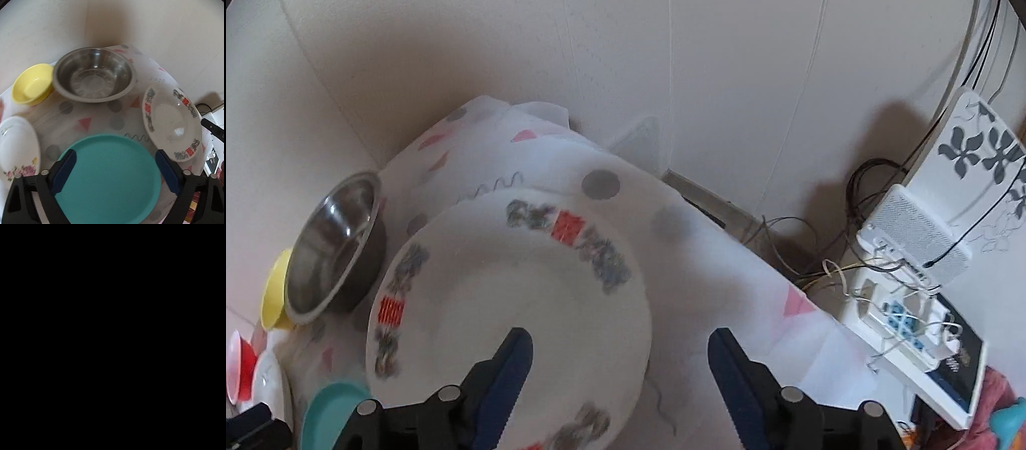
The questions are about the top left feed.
Operator: From the desk at column 99, row 119, how far is the spot at column 39, row 116? Answer in a sentence.
Robot: Measured in 3D, the distance from the desk at column 99, row 119 to the spot at column 39, row 116 is 5.8 in.
Operator: whats closer to the camera the spot at column 39, row 116 or the spot at column 47, row 154
Answer in a sentence.
Robot: Between the spot at column 47, row 154 and the spot at column 39, row 116, the nearer to the camera turns out to be the spot at column 47, row 154.
Operator: is the desk at column 99, row 119 more distant from the lens than the teal plate at column 108, row 175
Robot: yes
Operator: I need to know which is nearer the camera, the spot at column 118, row 65 or the spot at column 54, row 126. Answer in a sentence.
Robot: Of the spot at column 118, row 65 and the spot at column 54, row 126, the camera is closer to the spot at column 54, row 126.
Operator: What's the camera's distance to the spot at column 156, row 118? Answer in a sentence.
Robot: The camera sees the spot at column 156, row 118 at a depth of 10.0 in.
Operator: I want to know how far the spot at column 146, row 207 is from the camera. Answer in a sentence.
Robot: The estimated depth of the spot at column 146, row 207 from the camera is 5.8 in.
